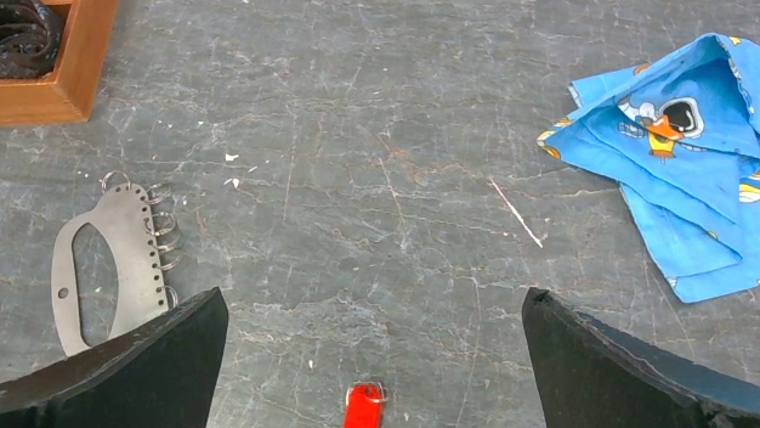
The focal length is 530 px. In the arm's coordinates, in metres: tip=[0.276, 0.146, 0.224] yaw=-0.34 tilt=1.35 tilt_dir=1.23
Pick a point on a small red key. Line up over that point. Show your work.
Small red key: at (366, 396)
Where the gripper would land: (386, 413)
Gap right in the image ≈ -0.013 m
Gap up in the image ≈ 0.009 m
Image right, in the arm's axes = (cos(yaw), sin(yaw)) = (cos(-0.34), sin(-0.34)) = (0.943, -0.333)
Image up, in the arm's axes = (-sin(yaw), cos(yaw)) = (0.333, 0.943)
Move = gap right × image right + gap up × image up = -0.013 × (0.943, -0.333) + 0.009 × (0.333, 0.943) = (-0.009, 0.013) m
Goal = tip + move = (0.276, 0.146) + (-0.009, 0.013) = (0.267, 0.159) m
Length of the move = √((-0.009)² + 0.013²) = 0.016 m
Lined up before the move (within 0.02 m)? 0.016 < 0.02, so yes
